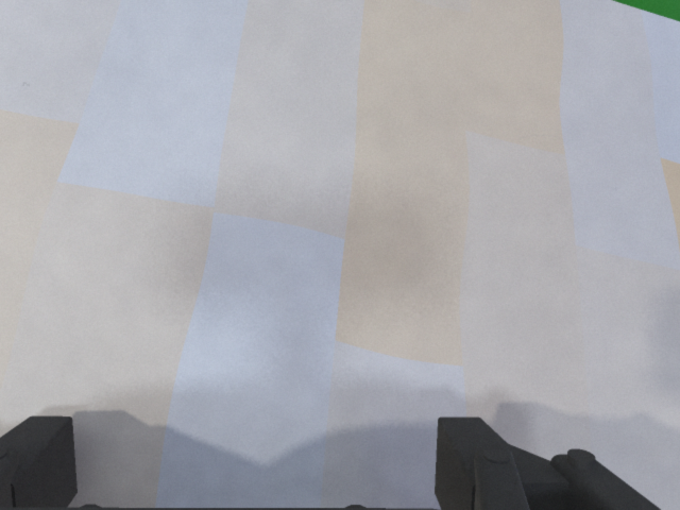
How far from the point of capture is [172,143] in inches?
6.36

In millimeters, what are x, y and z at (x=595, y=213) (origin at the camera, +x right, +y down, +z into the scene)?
(87, -14, 201)

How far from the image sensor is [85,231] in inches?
5.72

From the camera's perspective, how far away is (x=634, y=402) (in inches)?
7.05

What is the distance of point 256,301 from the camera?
0.15m

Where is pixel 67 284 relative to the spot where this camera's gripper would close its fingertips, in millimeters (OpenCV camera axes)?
(-50, -37, 15)

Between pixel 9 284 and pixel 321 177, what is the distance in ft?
0.29

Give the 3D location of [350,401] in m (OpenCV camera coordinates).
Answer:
(0.003, 0.039, 0.152)

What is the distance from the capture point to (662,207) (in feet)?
0.69

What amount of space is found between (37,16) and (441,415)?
0.16 m

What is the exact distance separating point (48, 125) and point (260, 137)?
0.195 feet

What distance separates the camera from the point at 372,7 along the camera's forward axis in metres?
0.20

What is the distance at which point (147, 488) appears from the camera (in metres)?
0.13

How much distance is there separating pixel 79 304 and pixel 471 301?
0.362 feet

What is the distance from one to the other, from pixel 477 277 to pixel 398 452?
58 mm

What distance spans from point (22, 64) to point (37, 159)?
0.03 meters

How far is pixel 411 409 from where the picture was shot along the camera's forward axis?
0.512 feet

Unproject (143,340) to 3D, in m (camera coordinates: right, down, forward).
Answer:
(-0.049, 0.022, 0.141)

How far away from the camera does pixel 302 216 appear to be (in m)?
0.17
